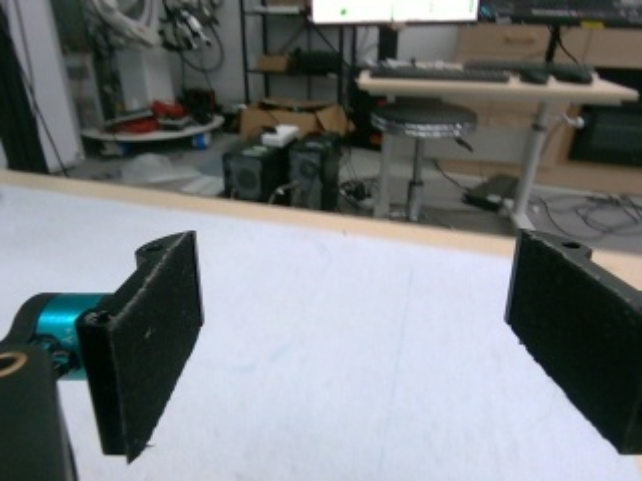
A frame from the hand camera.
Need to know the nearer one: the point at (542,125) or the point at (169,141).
point at (542,125)
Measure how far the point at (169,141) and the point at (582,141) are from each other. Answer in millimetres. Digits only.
2555
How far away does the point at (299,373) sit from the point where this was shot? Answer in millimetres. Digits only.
268
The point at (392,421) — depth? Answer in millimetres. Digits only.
238
